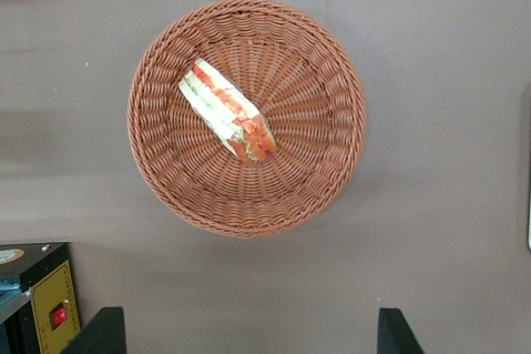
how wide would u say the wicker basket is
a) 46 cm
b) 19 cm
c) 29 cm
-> c
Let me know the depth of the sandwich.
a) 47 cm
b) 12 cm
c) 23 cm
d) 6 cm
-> a
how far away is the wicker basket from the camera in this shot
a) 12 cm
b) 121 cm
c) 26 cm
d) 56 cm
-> d
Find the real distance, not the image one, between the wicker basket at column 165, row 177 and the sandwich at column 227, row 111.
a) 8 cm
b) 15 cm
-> b
